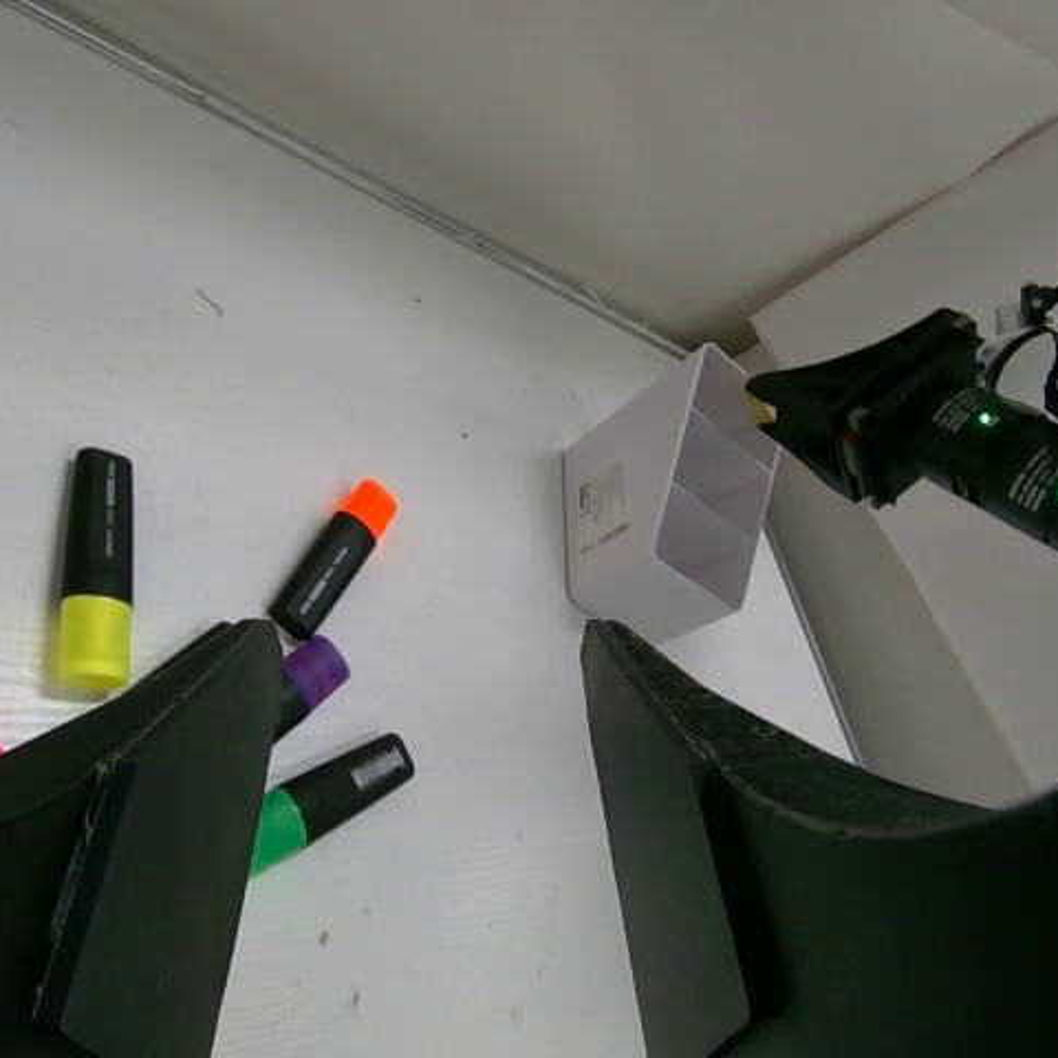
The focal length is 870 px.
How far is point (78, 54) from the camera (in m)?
0.488
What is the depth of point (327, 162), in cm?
61.6
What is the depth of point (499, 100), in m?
0.640
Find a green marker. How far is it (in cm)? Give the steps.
Position in the image: (320, 799)
Opposite edges: (306, 772), (336, 826)
Apparent size = sqrt((336 - 306)^2 + (826 - 772)^2) = 62 px
True size: about 2.6 cm
Depth = focal length * true size / apparent size = 870 * 2.6 / 62 = 36.5 cm
